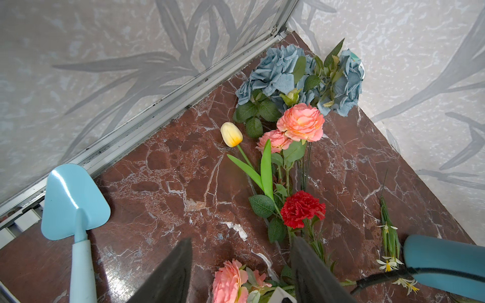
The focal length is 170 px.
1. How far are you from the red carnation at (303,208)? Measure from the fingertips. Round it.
My estimate: 0.20 meters.
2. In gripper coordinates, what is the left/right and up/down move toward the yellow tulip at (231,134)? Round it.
The alignment correction needed for the yellow tulip at (231,134) in the gripper's own frame is 0.02 meters to the left and 0.03 meters down.
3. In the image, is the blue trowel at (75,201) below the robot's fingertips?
No.
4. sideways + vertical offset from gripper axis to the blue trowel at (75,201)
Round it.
To line the gripper up with the blue trowel at (75,201) in its own frame, it should move 0.22 meters to the left and 0.07 meters down.
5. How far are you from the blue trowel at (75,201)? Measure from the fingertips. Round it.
My estimate: 0.26 meters.
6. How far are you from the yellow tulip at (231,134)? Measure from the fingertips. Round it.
My estimate: 0.23 meters.
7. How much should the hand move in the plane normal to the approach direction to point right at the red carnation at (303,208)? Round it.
You'd move 0.10 meters to the right and 0.11 meters down.
